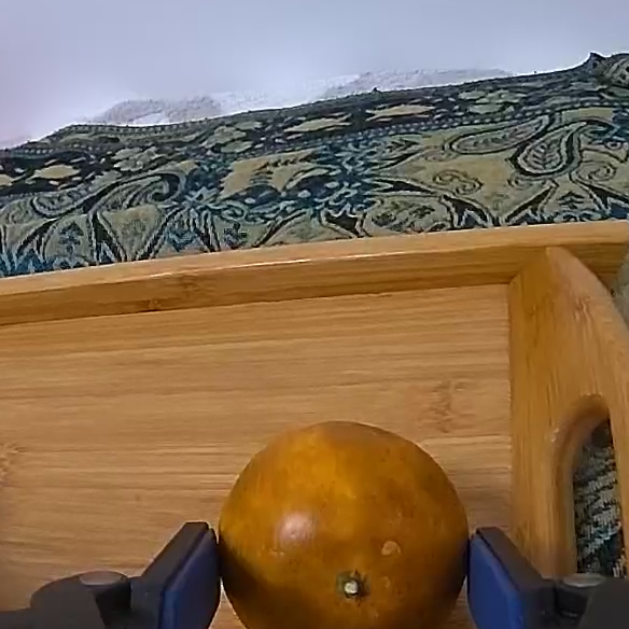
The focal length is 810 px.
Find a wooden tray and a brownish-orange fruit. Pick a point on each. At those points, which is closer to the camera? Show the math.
Wooden tray: pixel (51, 421), depth ~ 26.7 cm
Brownish-orange fruit: pixel (344, 528), depth ~ 13.1 cm
Comparison: 13.1 < 26.7
Closer to the camera: brownish-orange fruit
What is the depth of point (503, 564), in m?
0.118
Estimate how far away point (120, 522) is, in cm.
22.6
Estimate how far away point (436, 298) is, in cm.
27.3
